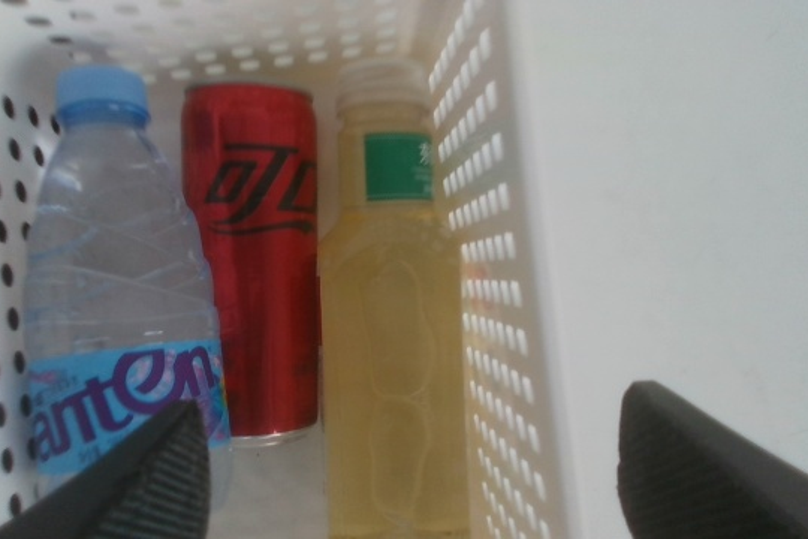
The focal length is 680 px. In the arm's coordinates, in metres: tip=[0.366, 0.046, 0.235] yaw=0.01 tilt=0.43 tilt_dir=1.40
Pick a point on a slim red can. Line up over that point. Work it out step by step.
Slim red can: pixel (249, 135)
Going straight down, the gripper lands at: (381, 373)
Offset right in the picture ≈ -0.048 m
Offset up in the picture ≈ 0.092 m
Picture right, in the arm's axes = (cos(yaw), sin(yaw)) = (cos(0.01), sin(0.01)) = (1.000, 0.010)
Picture up, in the arm's axes = (-sin(yaw), cos(yaw)) = (-0.010, 1.000)
Move = offset right × picture right + offset up × picture up = -0.048 × (1.000, 0.010) + 0.092 × (-0.010, 1.000) = (-0.049, 0.092) m
Target = tip + move = (0.366, 0.046) + (-0.049, 0.092) = (0.317, 0.138) m
Distance to move = √((-0.049)² + 0.092²) = 0.104 m
Lined up before moving (within 0.02 m)? 0.104 ≥ 0.02, so no
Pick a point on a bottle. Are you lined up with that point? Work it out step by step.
Bottle: pixel (388, 255)
Going straight down, the gripper lands at: (381, 373)
Offset right in the picture ≈ 0.003 m
Offset up in the picture ≈ 0.044 m
Picture right, in the arm's axes = (cos(yaw), sin(yaw)) = (cos(0.01), sin(0.01)) = (1.000, 0.010)
Picture up, in the arm's axes = (-sin(yaw), cos(yaw)) = (-0.010, 1.000)
Move = offset right × picture right + offset up × picture up = 0.003 × (1.000, 0.010) + 0.044 × (-0.010, 1.000) = (0.003, 0.044) m
Target = tip + move = (0.366, 0.046) + (0.003, 0.044) = (0.369, 0.090) m
Distance to move = √(0.003² + 0.044²) = 0.044 m
Lined up (within 0.02 m)? 0.044 ≥ 0.02, so no
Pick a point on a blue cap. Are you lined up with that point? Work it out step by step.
Blue cap: pixel (92, 84)
Going straight down, the gripper lands at: (381, 373)
Offset right in the picture ≈ -0.102 m
Offset up in the picture ≈ 0.108 m
Picture right, in the arm's axes = (cos(yaw), sin(yaw)) = (cos(0.01), sin(0.01)) = (1.000, 0.010)
Picture up, in the arm's axes = (-sin(yaw), cos(yaw)) = (-0.010, 1.000)
Move = offset right × picture right + offset up × picture up = -0.102 × (1.000, 0.010) + 0.108 × (-0.010, 1.000) = (-0.103, 0.107) m
Target = tip + move = (0.366, 0.046) + (-0.103, 0.107) = (0.263, 0.153) m
Distance to move = √((-0.103)² + 0.107²) = 0.149 m
Lined up (within 0.02 m)? 0.149 ≥ 0.02, so no
